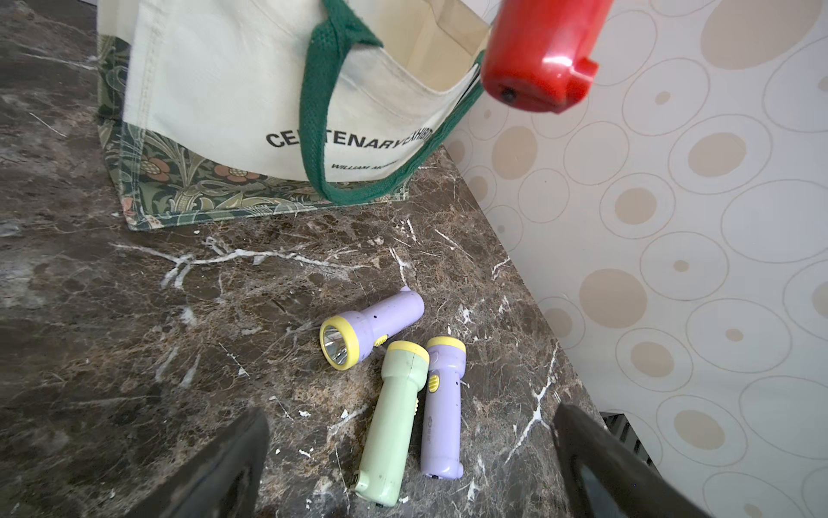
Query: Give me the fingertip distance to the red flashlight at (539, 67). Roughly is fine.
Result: About 12 centimetres from the red flashlight at (539, 67).
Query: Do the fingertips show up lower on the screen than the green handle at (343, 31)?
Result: Yes.
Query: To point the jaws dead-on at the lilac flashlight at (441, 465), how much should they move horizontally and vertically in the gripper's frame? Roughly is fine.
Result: Move 3 centimetres right and 18 centimetres down.
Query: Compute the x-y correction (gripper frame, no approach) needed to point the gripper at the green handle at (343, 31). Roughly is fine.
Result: You'd move 3 centimetres left and 12 centimetres up.
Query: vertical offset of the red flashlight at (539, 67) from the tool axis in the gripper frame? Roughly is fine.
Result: It's 10 centimetres up in the gripper's frame.
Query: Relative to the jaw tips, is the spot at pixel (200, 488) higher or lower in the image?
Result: The spot at pixel (200, 488) is lower in the image.
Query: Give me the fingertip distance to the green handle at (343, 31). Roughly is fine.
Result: About 16 centimetres from the green handle at (343, 31).
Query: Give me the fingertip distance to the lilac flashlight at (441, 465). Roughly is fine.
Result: About 20 centimetres from the lilac flashlight at (441, 465).
